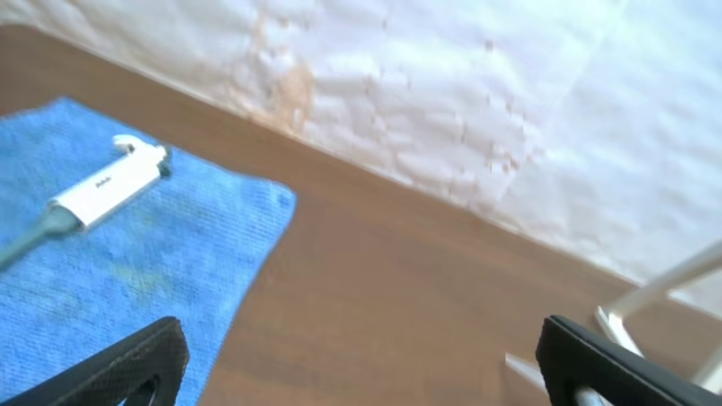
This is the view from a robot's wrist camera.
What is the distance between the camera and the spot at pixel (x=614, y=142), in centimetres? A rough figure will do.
roughly 59 cm
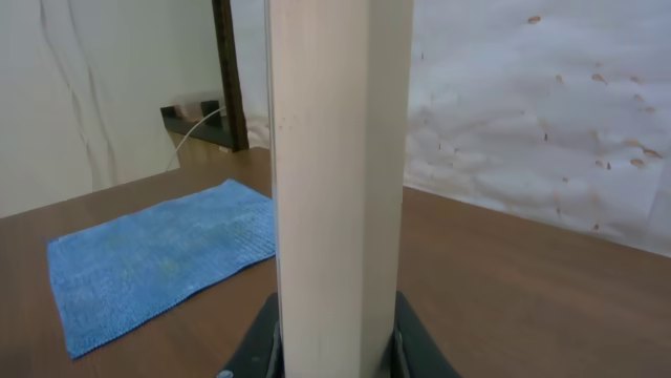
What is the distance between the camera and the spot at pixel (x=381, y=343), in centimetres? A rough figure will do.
roughly 7 cm
